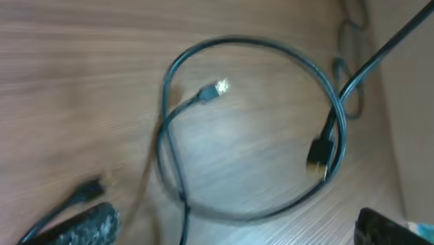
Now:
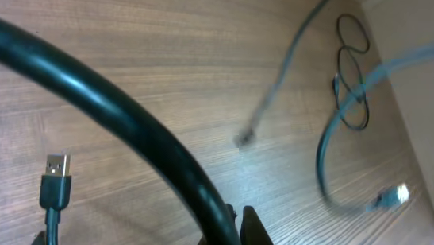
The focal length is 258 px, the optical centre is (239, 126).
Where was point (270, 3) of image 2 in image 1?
out of view
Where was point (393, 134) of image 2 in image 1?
[379, 121]
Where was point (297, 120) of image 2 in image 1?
[298, 109]
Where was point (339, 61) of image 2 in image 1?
[341, 38]
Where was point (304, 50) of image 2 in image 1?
[309, 20]
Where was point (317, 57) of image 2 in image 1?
[321, 31]
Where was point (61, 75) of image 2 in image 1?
moved
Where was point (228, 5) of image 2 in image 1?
out of view
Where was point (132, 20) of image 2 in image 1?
out of view
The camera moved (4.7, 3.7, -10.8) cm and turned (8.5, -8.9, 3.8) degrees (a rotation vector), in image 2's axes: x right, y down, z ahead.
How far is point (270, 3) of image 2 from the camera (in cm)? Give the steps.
In image 1: out of view, so can't triangulate
Estimated depth ≈ 56.2 cm
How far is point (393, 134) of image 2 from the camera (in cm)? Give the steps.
In image 1: (379, 121)
Lens distortion: small
With the camera's turn undone = (379, 121) rotated by (-8.5, 8.9, -3.8) degrees = (438, 149)
Shift in x = 438 - 393 = 45 px
Pixels from centre = 438 - 239 = 199 px
Depth = (focal length · move right - pixels from centre · move ahead) / shift = (258 · 4.7 - 199 · (-10.8)) / 45 = (1212.6 - (-2149.2)) / 45 = 3361.8 / 45 = 74.7 cm
